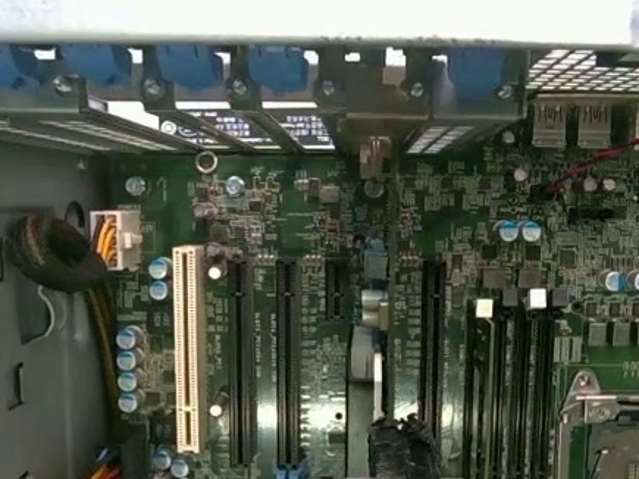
Of the spot at pixel (320, 131) and the spot at pixel (613, 197), the one sitting further away is the spot at pixel (613, 197).
Of the spot at pixel (174, 331) and the spot at pixel (266, 105), the one sitting further away is the spot at pixel (174, 331).
Looking through the camera, the spot at pixel (488, 247) is about 9 in away.
The spot at pixel (174, 331) lies at a distance from the spot at pixel (613, 197) of about 8 in.
